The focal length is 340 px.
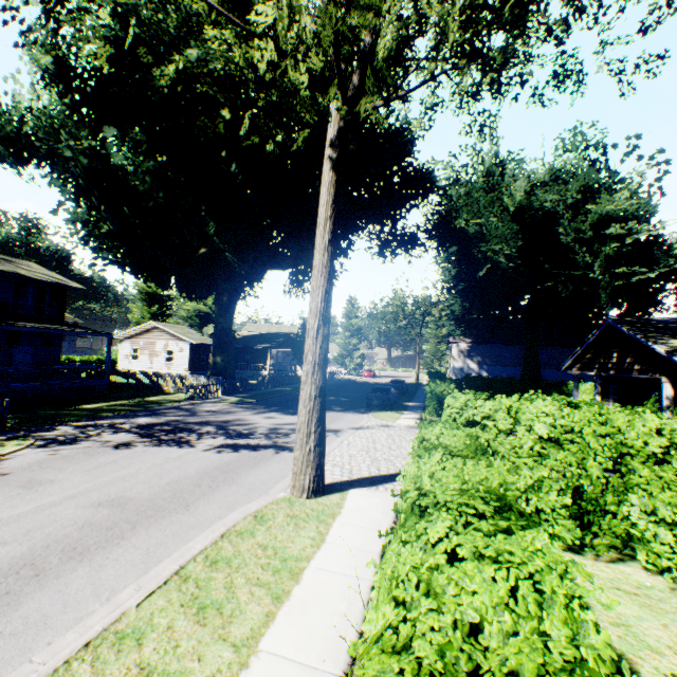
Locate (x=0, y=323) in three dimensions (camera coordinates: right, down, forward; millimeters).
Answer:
(-18846, -855, 18875)

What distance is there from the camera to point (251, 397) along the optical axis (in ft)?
88.9

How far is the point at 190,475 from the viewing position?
990 cm

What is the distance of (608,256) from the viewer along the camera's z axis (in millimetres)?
29797

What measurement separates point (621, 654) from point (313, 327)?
7692 mm

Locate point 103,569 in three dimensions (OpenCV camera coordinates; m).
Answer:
(-3.89, 3.82, 5.60)

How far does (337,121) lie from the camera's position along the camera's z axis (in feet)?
34.1

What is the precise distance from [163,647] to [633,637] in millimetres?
6299

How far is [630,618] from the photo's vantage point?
512 cm

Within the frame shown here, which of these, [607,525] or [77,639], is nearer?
[77,639]

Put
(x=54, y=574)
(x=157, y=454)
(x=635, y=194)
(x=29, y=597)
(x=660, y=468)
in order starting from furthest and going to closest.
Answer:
(x=635, y=194)
(x=157, y=454)
(x=660, y=468)
(x=54, y=574)
(x=29, y=597)

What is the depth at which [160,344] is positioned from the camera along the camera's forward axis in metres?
40.0

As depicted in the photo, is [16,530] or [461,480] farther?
[16,530]

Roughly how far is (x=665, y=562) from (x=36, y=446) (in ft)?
56.5

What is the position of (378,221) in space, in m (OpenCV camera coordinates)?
(3.64, -10.74, 31.09)

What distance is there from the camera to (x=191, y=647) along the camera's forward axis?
4.10 m

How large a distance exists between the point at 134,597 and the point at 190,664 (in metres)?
1.59

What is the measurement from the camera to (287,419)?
19156 mm

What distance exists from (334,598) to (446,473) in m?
2.54

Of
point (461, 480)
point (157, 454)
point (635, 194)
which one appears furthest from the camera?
point (635, 194)

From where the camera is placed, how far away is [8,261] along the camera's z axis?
2534 centimetres

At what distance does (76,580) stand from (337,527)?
451cm
